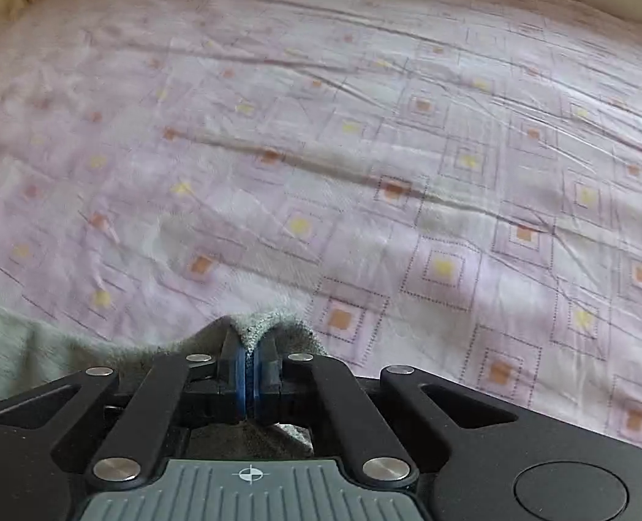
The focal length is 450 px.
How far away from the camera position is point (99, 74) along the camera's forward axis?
36.1 cm

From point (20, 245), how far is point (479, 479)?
11.51 inches

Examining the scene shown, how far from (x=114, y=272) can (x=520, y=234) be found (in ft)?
0.738

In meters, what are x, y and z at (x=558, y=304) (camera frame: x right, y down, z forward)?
(0.122, 0.024, 0.209)

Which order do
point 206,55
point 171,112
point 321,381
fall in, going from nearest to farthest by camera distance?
point 321,381, point 171,112, point 206,55

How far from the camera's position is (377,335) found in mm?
207

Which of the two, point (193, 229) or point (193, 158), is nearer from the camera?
point (193, 229)

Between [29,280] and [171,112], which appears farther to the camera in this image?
[171,112]

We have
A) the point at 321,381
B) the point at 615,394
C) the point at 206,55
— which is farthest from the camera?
the point at 206,55

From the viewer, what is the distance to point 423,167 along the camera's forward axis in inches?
10.40

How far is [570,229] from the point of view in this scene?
233mm

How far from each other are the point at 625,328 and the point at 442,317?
10.4 cm

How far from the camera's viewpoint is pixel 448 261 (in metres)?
0.227

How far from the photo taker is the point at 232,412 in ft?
0.306

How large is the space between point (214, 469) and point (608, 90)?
0.392 metres

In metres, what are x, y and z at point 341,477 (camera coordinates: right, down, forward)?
(0.004, 0.030, 0.059)

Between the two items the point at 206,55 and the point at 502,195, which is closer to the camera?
the point at 502,195

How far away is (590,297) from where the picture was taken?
0.688 ft

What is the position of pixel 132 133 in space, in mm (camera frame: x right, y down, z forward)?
(-136, -93, 303)

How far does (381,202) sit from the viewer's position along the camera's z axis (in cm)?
25.1

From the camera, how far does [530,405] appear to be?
0.184m

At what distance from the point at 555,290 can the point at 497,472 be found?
18.3 cm

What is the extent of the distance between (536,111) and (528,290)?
0.150 meters
